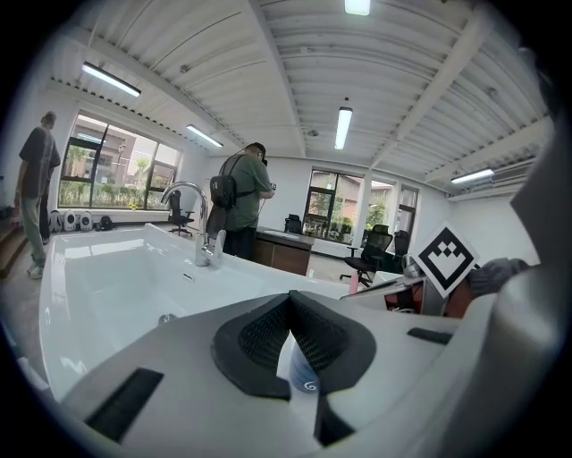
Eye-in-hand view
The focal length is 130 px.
| the point at (302, 127) distance from viewpoint | 2.17 m |
| the point at (339, 198) distance from viewpoint | 3.60 m |
| the point at (249, 288) distance from viewpoint | 0.36 m |
| the point at (356, 159) distance from viewpoint | 3.03 m |
| the point at (343, 148) distance from viewpoint | 2.79 m |
